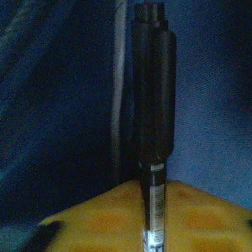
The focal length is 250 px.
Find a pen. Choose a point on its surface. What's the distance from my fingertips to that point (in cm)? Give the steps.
Where the fingertips would meet: pixel (153, 195), depth ≈ 9.3 cm
Pen: pixel (153, 93), depth ≈ 7.5 cm
Ahead = object depth − fingertip depth = 7.5 − 9.3 = -1.8 cm
Right of the fingertips ≈ 0.0 cm
Down from the fingertips ≈ -3.7 cm
Total distance = √(ahead² + right² + down²) = √((-1.8)² + 0.0² + (-3.7)²) = 4.1 cm
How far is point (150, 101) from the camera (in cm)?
7.6
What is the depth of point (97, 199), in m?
0.07
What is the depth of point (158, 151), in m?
0.08
